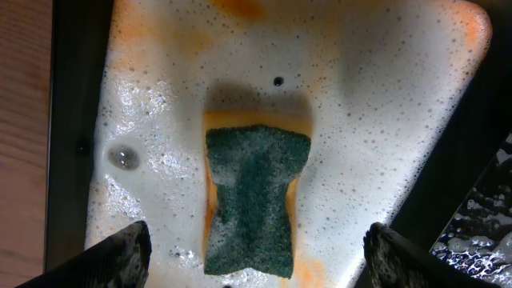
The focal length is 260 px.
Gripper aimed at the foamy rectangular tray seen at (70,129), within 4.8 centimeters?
No
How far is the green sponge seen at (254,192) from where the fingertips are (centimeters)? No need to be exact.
Close to 4 centimeters.
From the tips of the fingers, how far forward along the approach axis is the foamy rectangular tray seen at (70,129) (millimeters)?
About 60 millimeters.
